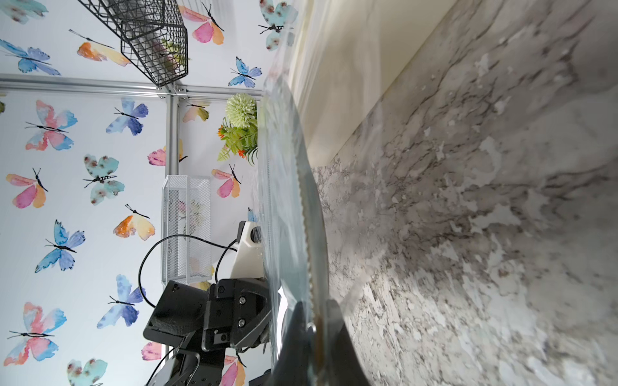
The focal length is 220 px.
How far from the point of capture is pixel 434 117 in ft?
0.51

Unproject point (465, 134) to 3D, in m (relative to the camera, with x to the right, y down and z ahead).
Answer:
(0.095, -0.032, 0.133)

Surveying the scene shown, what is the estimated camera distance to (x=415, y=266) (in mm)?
180

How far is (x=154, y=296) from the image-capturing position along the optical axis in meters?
0.67

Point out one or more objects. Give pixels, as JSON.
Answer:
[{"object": "plate", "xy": [301, 187]}]

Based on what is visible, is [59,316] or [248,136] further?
[59,316]

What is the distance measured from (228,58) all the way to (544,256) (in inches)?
29.72

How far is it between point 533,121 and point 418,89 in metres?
0.08

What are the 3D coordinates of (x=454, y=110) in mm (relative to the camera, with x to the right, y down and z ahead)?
(92, -49, 139)

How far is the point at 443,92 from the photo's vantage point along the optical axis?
146mm

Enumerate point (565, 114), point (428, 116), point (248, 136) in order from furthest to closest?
point (248, 136) > point (428, 116) > point (565, 114)

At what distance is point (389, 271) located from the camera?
0.714 feet

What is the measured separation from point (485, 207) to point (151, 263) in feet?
2.77

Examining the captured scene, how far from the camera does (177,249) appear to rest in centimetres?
65.6

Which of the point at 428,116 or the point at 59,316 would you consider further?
the point at 59,316

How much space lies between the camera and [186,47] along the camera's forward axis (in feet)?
1.57

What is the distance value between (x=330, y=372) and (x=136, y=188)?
2.774ft

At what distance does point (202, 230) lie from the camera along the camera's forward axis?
693 millimetres
